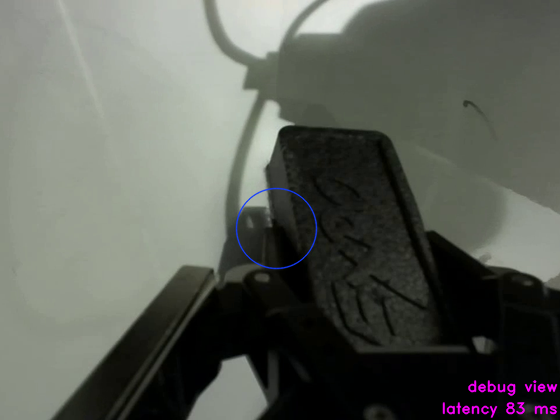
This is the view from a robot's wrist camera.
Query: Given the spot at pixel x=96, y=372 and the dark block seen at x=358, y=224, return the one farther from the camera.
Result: the dark block seen at x=358, y=224
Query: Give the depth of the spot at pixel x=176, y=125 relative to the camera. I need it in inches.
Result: 8.9 inches
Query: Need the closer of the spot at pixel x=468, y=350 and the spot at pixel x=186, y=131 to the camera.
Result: the spot at pixel x=468, y=350
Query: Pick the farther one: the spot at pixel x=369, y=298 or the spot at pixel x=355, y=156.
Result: the spot at pixel x=355, y=156
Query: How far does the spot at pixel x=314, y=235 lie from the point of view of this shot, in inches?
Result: 5.5 inches
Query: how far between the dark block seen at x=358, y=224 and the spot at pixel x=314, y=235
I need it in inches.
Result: 0.7 inches
